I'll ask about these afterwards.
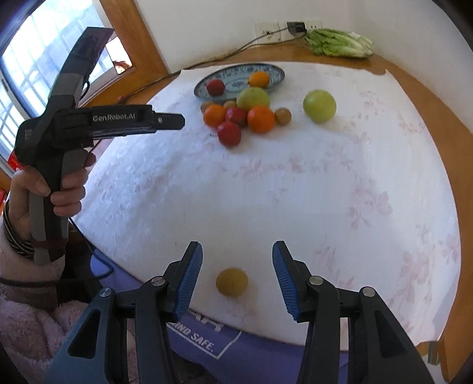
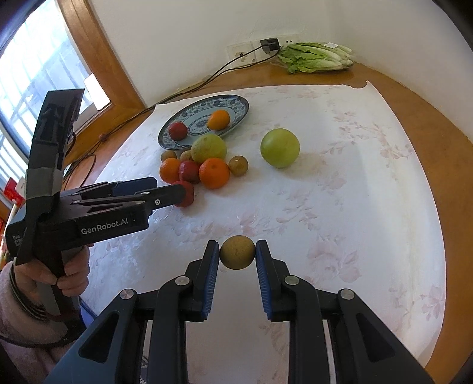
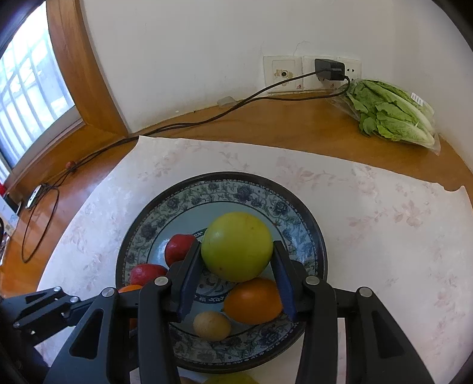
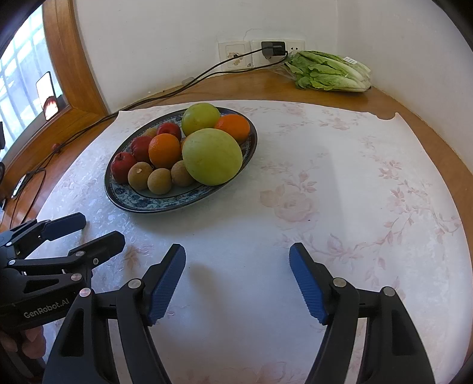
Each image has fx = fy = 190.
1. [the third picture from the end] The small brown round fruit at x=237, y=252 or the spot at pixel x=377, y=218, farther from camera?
the spot at pixel x=377, y=218
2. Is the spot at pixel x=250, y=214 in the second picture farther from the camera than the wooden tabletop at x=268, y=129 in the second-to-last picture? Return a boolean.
false
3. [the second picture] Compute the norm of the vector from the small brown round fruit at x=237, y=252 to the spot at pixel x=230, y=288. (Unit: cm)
6.2cm
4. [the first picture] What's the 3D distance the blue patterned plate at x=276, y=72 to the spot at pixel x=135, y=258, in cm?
38.7cm
